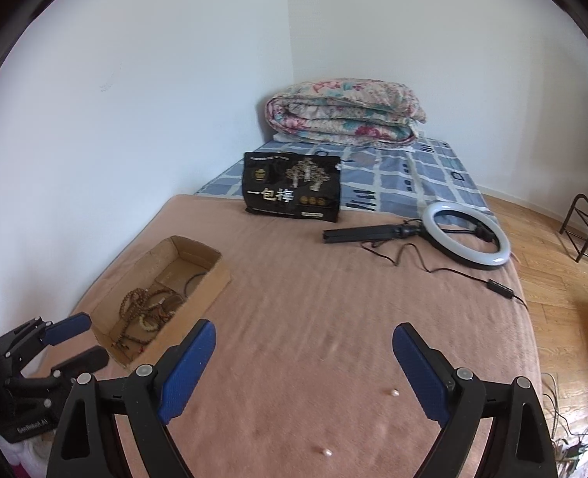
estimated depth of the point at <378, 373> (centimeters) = 27.2
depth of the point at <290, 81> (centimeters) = 129.6
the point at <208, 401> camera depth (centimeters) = 25.6
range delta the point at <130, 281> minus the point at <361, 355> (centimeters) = 8.9
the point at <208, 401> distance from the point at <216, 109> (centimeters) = 93.0
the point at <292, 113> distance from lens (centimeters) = 103.3
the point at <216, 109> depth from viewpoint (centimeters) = 80.6
